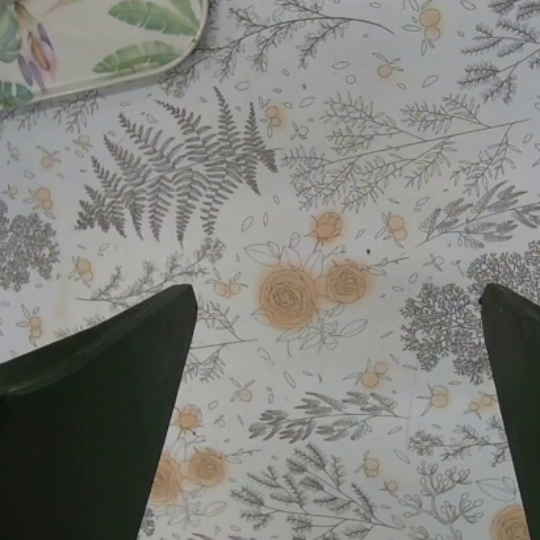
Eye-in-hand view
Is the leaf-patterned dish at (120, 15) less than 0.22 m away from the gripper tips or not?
No

